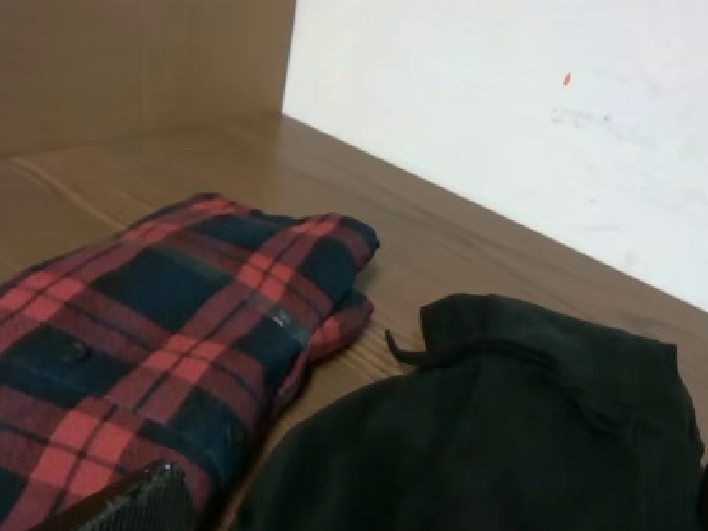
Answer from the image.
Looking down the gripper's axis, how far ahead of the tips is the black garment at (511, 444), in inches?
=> That'd be 5.4 in.
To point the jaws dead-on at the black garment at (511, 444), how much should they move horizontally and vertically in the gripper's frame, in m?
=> The gripper should go 0.039 m to the right and 0.111 m down.
